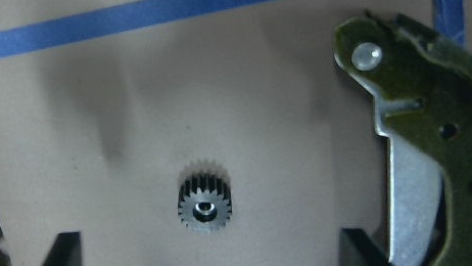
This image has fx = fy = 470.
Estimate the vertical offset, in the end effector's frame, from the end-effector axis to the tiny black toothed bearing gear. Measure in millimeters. Up by 5 mm.
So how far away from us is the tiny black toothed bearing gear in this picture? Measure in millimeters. Around 186 mm.
